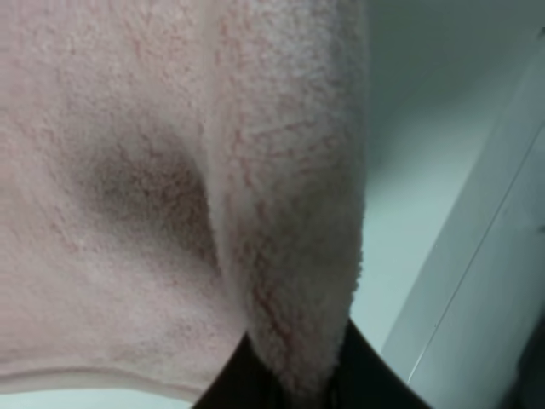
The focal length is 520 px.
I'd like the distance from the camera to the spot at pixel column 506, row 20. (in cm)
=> Maybe 17.6 cm.
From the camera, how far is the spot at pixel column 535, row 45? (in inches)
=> That's 7.1 in.
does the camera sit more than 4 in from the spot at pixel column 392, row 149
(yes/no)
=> Yes
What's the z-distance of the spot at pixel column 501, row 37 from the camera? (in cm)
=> The spot at pixel column 501, row 37 sits about 17.8 cm away.
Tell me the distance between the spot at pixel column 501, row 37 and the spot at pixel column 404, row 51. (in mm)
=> Approximately 34 mm.
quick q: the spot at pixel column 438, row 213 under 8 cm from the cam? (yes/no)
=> No
